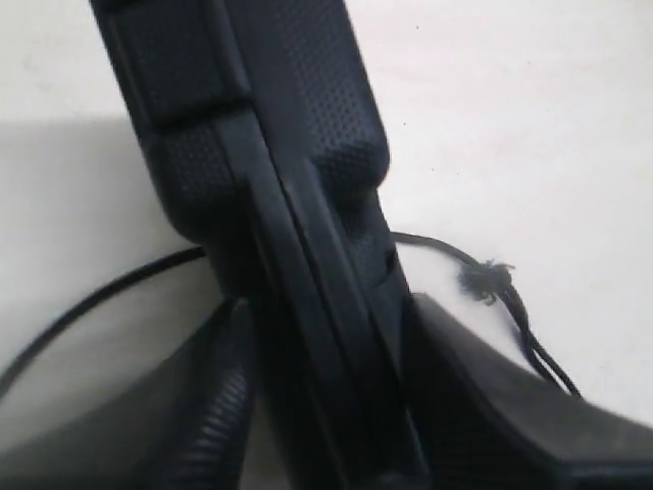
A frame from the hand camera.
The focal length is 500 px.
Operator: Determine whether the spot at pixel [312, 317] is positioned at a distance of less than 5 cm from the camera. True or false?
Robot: False
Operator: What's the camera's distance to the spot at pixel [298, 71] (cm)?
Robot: 11.5 cm
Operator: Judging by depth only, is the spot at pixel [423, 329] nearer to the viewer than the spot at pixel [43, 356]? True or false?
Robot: True
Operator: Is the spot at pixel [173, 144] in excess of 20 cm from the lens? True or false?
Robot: False
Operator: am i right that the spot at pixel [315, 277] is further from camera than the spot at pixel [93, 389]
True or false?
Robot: False
